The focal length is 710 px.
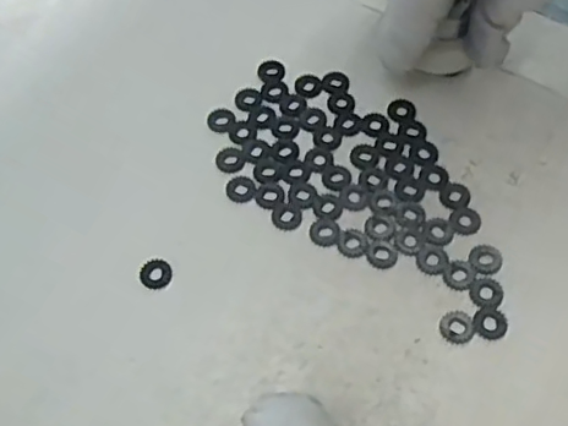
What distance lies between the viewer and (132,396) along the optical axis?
22.2 cm

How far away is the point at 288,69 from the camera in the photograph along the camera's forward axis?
284mm

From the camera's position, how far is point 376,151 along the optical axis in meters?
0.26

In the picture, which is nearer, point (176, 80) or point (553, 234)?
point (553, 234)

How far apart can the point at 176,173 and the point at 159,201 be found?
0.50 inches

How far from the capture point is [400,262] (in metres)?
0.24

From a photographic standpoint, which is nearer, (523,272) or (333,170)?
(523,272)

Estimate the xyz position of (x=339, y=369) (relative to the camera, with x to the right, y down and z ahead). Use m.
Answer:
(0.018, 0.049, 0.224)

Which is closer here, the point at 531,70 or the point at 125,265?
the point at 125,265

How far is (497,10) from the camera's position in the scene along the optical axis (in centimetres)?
24.7

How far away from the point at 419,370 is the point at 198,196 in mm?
97

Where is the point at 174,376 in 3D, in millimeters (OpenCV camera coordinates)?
(-35, 52, 224)

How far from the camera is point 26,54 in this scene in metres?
0.29

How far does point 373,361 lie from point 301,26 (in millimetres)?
147

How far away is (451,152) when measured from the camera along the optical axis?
0.858 ft

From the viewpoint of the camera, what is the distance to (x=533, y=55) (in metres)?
0.28

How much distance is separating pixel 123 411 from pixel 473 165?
0.483 ft

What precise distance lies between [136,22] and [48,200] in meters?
0.09

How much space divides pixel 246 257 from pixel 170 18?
0.12 m

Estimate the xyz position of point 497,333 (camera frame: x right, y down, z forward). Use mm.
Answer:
(67, 38, 224)

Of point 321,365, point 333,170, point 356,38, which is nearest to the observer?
point 321,365

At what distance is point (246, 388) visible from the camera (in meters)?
0.22

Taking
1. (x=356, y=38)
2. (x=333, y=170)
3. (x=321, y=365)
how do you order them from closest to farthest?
(x=321, y=365) → (x=333, y=170) → (x=356, y=38)
